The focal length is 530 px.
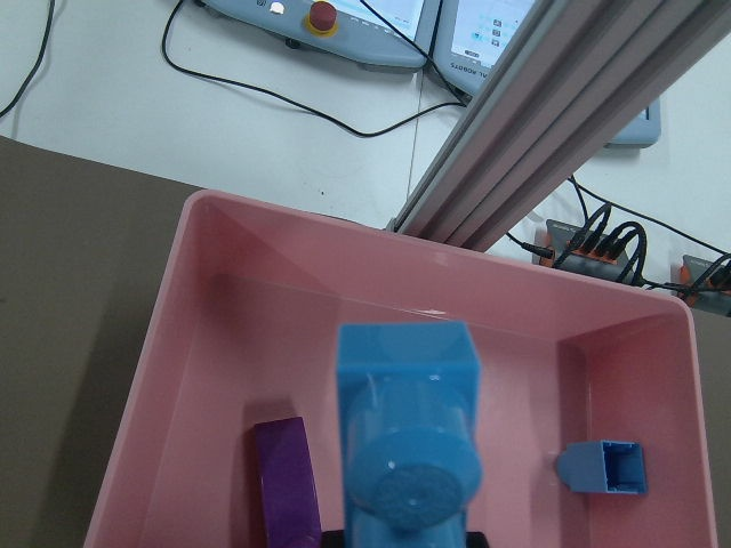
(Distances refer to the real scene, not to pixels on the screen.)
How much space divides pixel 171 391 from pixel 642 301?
1.004 feet

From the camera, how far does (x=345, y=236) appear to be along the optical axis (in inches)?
12.43

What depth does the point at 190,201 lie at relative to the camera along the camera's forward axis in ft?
0.946

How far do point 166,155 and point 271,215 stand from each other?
27.6 centimetres

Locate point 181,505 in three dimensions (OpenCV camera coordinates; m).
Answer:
(-0.113, 0.140, 0.325)

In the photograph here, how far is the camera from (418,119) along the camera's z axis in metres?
0.612

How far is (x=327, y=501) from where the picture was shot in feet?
1.136

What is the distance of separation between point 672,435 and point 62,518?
37.2cm

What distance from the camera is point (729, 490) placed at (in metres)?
0.421

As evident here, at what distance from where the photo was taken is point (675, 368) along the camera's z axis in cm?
34.3

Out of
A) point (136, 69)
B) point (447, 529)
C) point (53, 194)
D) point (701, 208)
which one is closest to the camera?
point (447, 529)

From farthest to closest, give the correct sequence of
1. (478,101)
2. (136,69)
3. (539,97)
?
1. (136,69)
2. (478,101)
3. (539,97)

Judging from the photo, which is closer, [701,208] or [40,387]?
[40,387]

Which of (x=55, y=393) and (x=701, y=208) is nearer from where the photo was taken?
(x=55, y=393)

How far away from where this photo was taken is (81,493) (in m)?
0.315

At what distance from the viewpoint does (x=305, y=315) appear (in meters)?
0.385

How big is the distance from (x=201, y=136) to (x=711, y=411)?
53.2cm

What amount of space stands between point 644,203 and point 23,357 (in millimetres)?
657

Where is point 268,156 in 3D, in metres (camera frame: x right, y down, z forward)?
(-0.100, -0.124, 0.550)

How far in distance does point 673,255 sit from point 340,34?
0.464 metres

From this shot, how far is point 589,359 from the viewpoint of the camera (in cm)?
42.4

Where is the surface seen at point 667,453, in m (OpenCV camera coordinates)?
(0.190, 0.111, 0.334)

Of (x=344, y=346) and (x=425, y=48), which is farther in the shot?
(x=425, y=48)
